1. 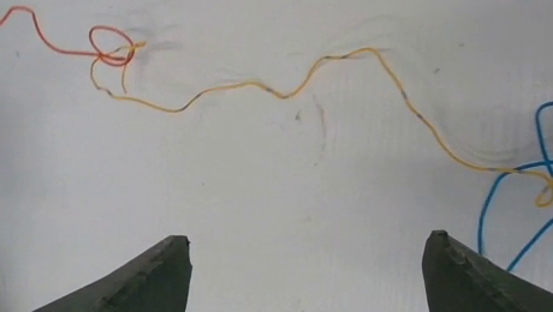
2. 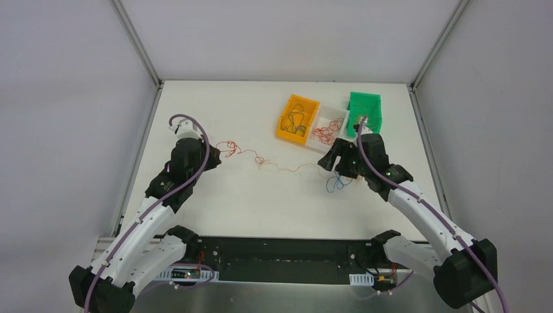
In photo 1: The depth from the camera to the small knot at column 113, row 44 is 0.39m.
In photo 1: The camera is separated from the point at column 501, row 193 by 0.24m.
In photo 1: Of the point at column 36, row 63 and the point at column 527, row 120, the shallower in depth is the point at column 527, row 120.
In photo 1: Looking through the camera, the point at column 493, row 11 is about 0.24m away.
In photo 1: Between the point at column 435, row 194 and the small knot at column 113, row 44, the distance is 0.26m.
